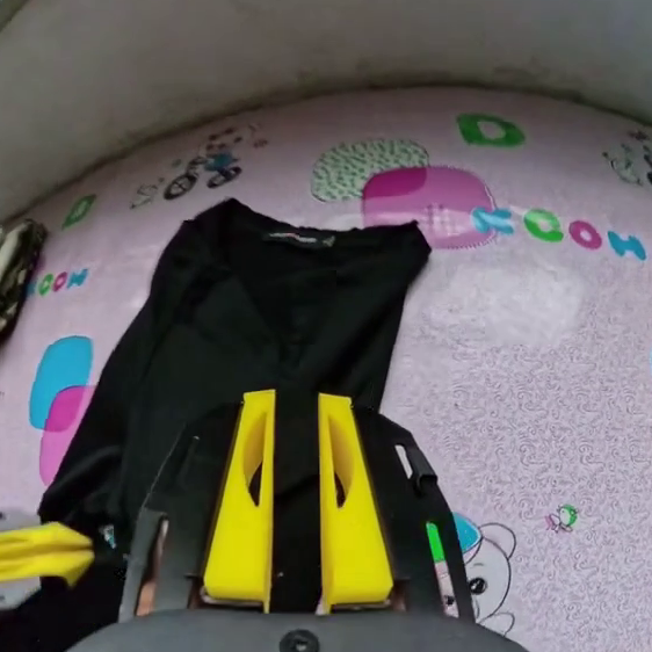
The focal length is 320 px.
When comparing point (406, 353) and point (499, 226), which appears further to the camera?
point (499, 226)

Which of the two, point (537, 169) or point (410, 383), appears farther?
point (537, 169)

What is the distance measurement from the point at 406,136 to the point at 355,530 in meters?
0.401

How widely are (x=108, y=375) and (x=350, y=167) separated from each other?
31.8cm

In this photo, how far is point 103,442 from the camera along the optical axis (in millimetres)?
228

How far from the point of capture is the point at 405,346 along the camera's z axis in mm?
227

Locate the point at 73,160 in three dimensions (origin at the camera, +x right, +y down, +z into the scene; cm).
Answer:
(-50.1, -37.2, 50.7)

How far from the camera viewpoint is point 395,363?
223 mm

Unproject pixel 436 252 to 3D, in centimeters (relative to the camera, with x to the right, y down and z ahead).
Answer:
(9.1, -6.2, 26.1)

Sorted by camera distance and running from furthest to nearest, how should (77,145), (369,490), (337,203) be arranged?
1. (77,145)
2. (337,203)
3. (369,490)

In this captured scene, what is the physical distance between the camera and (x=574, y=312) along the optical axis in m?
0.214

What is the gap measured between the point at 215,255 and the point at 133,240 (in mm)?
161

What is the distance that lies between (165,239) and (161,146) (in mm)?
267

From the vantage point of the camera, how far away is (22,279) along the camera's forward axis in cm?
38.8

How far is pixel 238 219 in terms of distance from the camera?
1.034 ft

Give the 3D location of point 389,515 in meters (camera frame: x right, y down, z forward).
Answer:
(0.016, 0.043, 0.066)

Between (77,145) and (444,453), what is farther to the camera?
(77,145)

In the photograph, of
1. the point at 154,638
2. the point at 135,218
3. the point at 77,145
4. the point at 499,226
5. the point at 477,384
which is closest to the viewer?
the point at 154,638

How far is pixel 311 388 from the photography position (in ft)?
0.720

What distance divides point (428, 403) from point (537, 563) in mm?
130

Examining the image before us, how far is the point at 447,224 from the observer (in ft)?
0.891

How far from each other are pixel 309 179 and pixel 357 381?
233 mm

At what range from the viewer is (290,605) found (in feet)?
0.500
